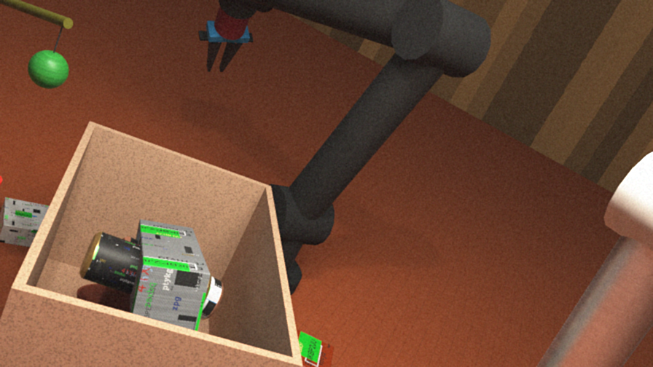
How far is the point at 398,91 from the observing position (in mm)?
931

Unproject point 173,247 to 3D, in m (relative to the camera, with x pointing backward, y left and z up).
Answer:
(-0.724, 0.168, -0.070)

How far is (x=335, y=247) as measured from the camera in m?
1.40

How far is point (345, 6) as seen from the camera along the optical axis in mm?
976

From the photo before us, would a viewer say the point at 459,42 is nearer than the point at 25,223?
Yes

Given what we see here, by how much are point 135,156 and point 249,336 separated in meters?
0.30

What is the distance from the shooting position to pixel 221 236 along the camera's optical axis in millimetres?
963

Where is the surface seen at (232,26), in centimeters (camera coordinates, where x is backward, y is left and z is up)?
(-123.3, 17.5, 29.3)

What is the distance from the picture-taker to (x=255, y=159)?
5.357ft

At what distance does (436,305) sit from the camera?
1.38m

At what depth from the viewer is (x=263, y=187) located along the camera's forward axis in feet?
3.08

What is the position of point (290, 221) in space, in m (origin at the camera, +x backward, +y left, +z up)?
(-1.058, 0.058, -0.061)

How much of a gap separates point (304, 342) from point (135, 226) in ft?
0.95

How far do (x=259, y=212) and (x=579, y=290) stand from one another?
50.58 inches

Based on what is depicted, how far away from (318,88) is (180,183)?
1.73m

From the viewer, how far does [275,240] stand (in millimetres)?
807

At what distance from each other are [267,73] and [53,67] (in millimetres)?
1792

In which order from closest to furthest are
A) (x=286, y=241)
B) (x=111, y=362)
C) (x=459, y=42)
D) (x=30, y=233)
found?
1. (x=111, y=362)
2. (x=459, y=42)
3. (x=30, y=233)
4. (x=286, y=241)

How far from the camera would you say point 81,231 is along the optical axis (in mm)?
925

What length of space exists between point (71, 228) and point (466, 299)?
88.3cm

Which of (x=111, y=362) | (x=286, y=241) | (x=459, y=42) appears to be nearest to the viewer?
(x=111, y=362)

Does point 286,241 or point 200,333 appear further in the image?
point 286,241

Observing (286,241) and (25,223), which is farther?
(286,241)
